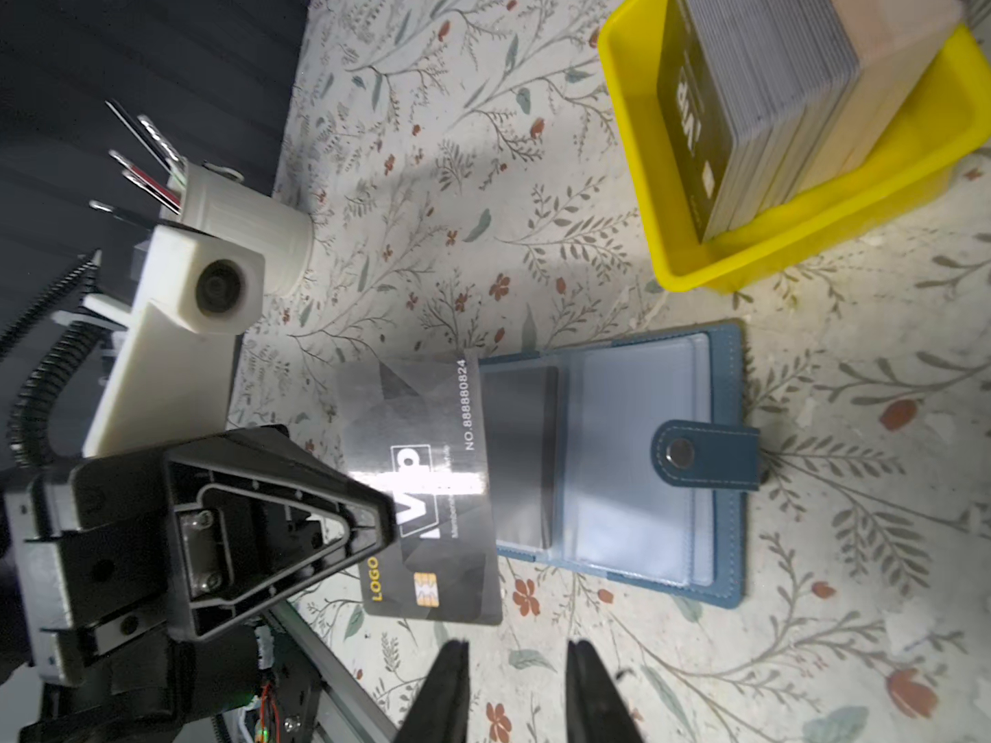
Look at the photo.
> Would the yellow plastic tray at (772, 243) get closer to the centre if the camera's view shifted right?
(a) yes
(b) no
a
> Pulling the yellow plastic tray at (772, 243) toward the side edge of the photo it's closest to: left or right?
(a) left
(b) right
b
